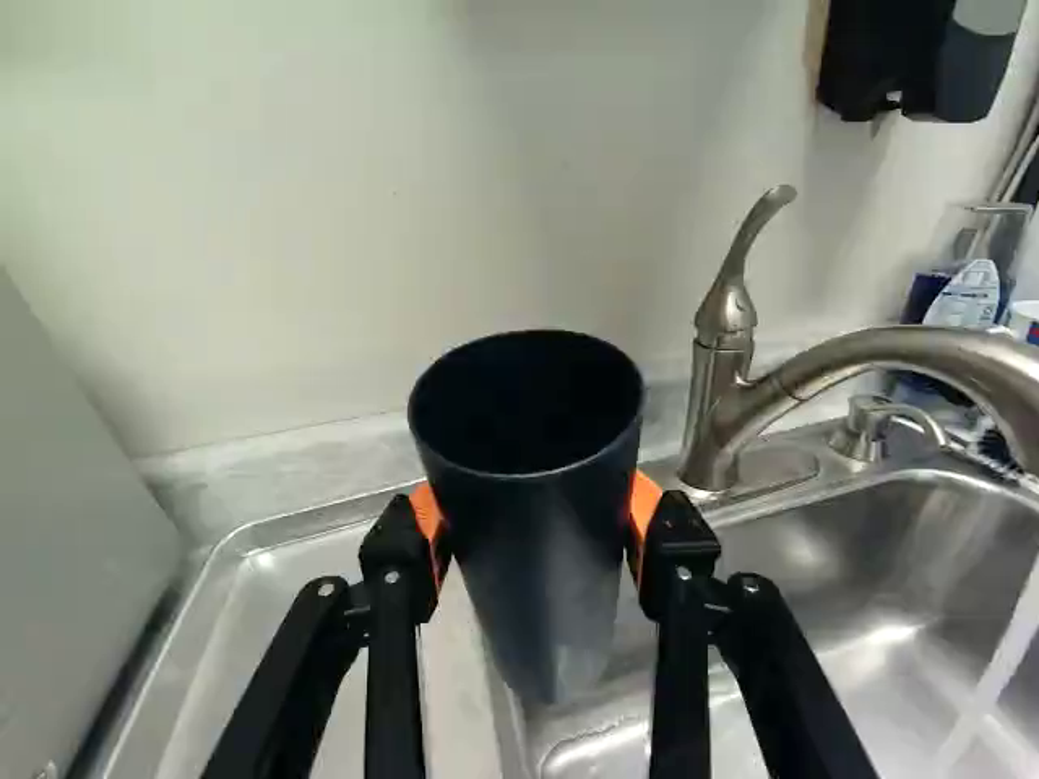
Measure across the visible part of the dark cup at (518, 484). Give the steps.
True size ≈ 15.4 cm
Endpoints: (503, 674), (531, 331)
Size in pixels = √((531 − 503)² + (674 − 331)²) = 344 px
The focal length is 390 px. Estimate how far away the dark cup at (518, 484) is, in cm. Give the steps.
Distance from the camera = focal length × true size / size in pixels = 390 × 15.4 / 344 = 17.5 cm
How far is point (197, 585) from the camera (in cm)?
31.5
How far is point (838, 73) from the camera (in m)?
0.334
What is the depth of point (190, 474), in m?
0.349
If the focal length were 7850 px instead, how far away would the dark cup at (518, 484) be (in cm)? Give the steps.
Distance from the camera = focal length × true size / size in pixels = 7850 × 15.4 / 344 = 351.4 cm
